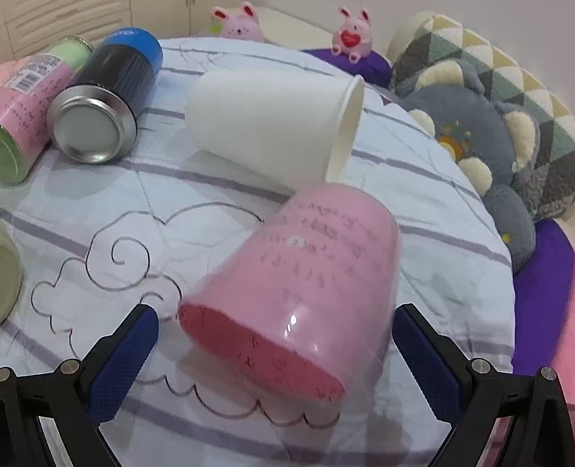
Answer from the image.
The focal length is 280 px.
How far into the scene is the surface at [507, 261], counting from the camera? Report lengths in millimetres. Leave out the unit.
167
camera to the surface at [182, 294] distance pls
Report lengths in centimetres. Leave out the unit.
12.0
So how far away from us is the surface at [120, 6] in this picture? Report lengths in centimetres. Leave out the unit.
103.6
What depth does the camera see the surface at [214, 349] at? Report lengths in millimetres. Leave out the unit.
99
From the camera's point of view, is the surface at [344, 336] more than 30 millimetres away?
yes
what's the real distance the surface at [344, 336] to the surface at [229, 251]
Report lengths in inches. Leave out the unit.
3.2
